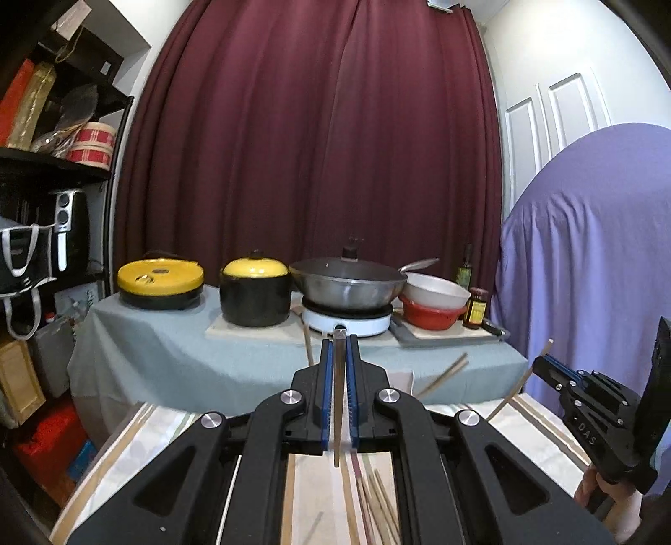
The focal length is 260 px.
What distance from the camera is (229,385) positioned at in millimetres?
522

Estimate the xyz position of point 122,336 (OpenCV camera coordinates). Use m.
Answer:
(-0.589, 0.146, 0.502)

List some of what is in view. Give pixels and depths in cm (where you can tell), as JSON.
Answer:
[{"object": "lidded wok", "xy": [346, 283], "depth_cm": 58.4}, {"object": "thin chopstick", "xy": [337, 403]}, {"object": "cluttered shelf", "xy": [54, 168]}]

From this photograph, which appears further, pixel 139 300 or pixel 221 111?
pixel 221 111

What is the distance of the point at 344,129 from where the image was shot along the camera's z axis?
91.5cm

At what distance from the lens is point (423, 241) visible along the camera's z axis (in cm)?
108.0

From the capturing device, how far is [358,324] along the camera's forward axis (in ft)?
2.035

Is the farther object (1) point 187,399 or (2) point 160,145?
(2) point 160,145

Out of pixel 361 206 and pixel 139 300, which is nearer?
pixel 139 300

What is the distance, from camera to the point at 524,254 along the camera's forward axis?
2.624ft

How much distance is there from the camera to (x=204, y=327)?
619 millimetres

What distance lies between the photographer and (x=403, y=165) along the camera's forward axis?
1.001m

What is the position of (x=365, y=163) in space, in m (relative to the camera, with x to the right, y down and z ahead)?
(0.108, -0.484, 0.965)

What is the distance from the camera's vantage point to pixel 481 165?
0.873 metres

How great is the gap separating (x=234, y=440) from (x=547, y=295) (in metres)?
0.959

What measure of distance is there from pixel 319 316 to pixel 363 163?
2.214 feet

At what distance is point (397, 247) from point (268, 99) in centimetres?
86.8

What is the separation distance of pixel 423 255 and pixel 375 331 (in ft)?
1.914
